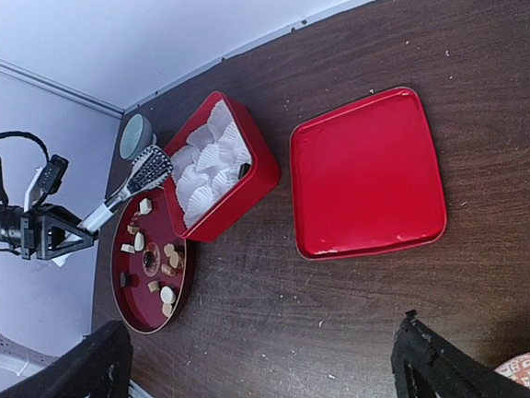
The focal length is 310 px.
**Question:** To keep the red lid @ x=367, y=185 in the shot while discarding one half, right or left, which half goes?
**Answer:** Left.

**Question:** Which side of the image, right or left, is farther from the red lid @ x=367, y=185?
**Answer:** Left.

